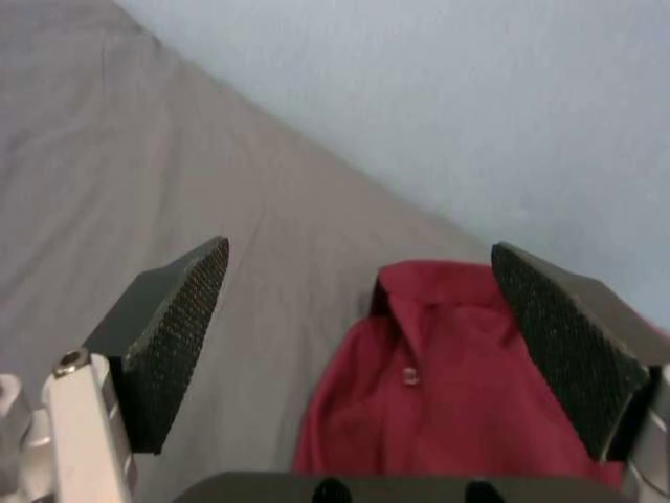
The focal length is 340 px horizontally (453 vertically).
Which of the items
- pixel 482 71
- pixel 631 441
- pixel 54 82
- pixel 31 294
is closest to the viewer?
pixel 631 441

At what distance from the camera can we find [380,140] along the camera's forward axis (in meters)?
0.540

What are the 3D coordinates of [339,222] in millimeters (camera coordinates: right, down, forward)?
(9, -27, 402)

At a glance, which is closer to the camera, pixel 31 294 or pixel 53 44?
pixel 31 294

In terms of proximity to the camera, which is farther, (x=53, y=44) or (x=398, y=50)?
(x=398, y=50)

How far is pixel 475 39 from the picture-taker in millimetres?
455

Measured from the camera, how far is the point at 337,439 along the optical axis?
0.759ft

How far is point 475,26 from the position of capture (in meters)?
0.447

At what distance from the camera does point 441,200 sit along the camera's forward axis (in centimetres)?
57.6

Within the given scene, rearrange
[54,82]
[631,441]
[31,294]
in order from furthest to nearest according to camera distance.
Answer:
1. [54,82]
2. [31,294]
3. [631,441]

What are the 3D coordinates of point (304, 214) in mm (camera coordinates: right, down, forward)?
(-32, -33, 379)

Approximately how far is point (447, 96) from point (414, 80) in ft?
0.173

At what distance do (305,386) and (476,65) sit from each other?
0.406 m

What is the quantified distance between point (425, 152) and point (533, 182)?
17.7cm

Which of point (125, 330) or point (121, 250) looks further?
point (121, 250)

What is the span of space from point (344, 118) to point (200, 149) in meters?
0.249

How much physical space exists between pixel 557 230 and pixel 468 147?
0.657 feet

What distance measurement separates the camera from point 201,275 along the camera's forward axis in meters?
0.101

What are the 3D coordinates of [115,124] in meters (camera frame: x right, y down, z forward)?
(-0.207, -0.093, 0.321)

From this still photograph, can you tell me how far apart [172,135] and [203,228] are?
0.326 feet

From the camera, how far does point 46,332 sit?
0.709 ft

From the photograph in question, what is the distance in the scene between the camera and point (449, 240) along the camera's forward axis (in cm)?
52.1

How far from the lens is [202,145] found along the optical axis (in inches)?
14.27
